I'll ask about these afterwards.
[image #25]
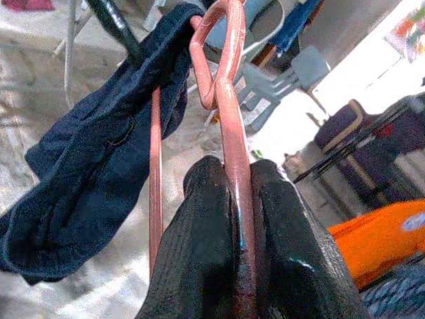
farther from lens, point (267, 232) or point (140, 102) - point (140, 102)
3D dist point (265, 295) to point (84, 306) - 87 centimeters
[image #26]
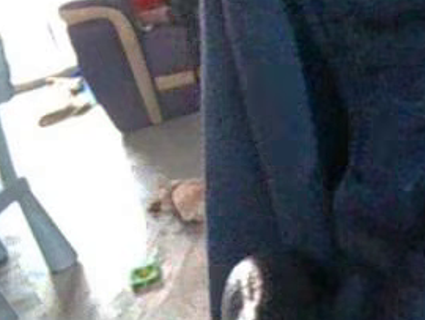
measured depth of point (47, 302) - 148 centimeters
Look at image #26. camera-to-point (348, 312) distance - 7 centimeters
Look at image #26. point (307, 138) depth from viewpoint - 9 centimeters
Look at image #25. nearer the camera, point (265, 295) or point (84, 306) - point (265, 295)
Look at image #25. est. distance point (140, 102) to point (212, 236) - 21 centimeters
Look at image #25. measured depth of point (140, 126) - 26 centimeters
